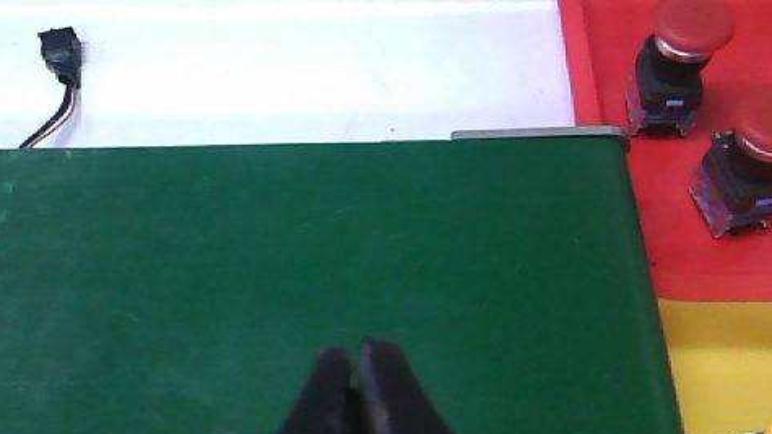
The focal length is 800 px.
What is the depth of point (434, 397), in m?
0.299
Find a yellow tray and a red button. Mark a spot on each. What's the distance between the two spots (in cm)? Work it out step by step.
Yellow tray: at (743, 358), depth ≈ 36.6 cm
Red button: at (693, 21), depth ≈ 37.8 cm
Offset across the image ≈ 15.6 cm
Depth offset = 37.8 − 36.6 = 1.2 cm
Total distance = √(offset across the image² + depth offset²) = √(15.6² + 1.2²) = 15.6 cm
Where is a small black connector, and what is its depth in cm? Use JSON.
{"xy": [60, 46], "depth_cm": 47.9}
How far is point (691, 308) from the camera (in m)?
0.355
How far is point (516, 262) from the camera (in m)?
0.327
